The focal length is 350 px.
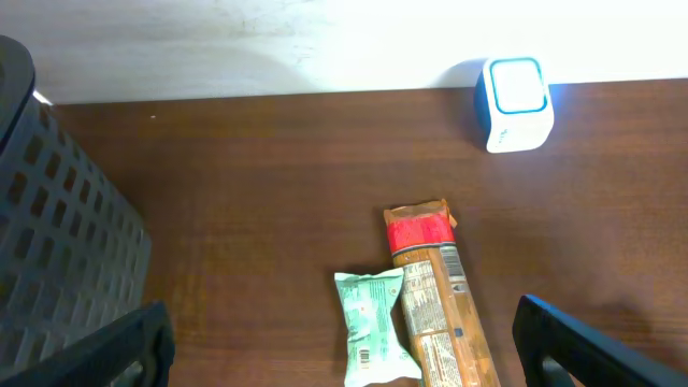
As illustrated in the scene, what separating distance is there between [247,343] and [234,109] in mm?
392

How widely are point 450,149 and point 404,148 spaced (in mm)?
72

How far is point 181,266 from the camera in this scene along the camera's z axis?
482 millimetres

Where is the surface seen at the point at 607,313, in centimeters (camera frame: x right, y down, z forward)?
(32.1, 14.6, 42.3)

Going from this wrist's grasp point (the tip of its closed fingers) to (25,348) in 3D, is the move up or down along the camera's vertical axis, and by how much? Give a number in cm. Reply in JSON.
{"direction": "down", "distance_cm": 8.7}

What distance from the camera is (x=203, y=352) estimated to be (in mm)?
426

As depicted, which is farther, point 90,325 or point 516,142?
point 516,142

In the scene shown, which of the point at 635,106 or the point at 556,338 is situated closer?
the point at 556,338

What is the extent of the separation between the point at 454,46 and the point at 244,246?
0.438m

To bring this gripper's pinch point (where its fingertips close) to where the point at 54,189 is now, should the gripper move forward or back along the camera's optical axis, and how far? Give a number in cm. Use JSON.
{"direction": "forward", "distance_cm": 20.5}

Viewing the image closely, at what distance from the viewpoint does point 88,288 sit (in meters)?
0.349

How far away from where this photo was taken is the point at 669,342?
1.329 ft

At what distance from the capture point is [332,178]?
537mm

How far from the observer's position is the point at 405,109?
59.6 centimetres

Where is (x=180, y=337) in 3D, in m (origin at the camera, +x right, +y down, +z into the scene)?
(-0.209, 0.179, 0.436)

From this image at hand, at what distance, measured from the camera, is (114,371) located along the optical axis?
7.6 cm

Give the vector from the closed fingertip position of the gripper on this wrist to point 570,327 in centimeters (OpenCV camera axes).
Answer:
(4.8, -0.6, -2.3)

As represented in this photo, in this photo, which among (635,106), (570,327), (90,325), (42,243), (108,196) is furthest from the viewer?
(635,106)

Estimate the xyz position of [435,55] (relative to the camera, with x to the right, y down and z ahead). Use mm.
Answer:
(144, -223, 556)

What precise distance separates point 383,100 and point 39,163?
18.69 inches

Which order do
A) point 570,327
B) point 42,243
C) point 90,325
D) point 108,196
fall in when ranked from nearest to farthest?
point 570,327, point 42,243, point 90,325, point 108,196

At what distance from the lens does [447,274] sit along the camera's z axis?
0.421 meters

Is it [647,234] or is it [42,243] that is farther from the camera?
[647,234]

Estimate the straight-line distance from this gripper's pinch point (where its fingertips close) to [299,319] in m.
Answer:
0.371

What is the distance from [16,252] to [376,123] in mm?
471

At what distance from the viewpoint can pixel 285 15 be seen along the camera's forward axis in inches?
19.65

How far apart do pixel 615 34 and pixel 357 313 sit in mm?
557
